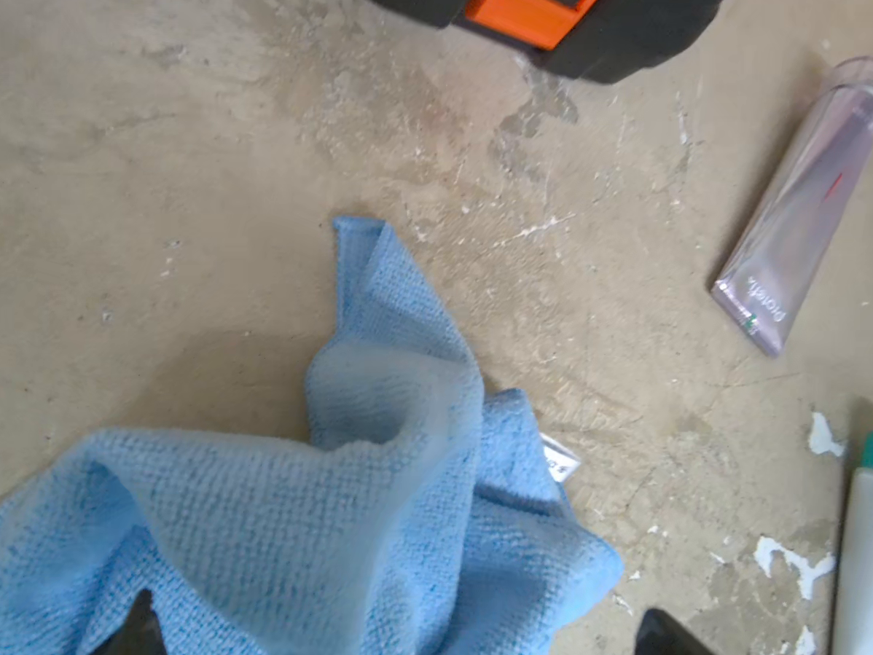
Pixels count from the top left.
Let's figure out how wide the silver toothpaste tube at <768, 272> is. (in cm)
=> 4.1 cm
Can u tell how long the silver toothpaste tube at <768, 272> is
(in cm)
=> 16.1 cm
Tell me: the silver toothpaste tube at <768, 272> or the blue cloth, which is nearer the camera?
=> The blue cloth
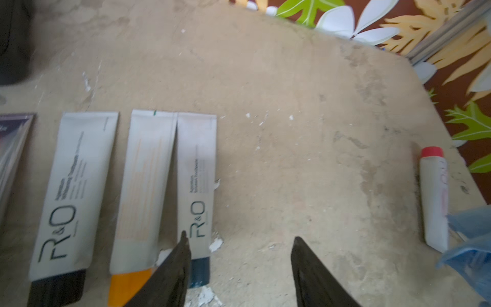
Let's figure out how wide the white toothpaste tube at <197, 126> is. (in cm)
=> 3.4 cm
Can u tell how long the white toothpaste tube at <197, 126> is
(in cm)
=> 17.0 cm
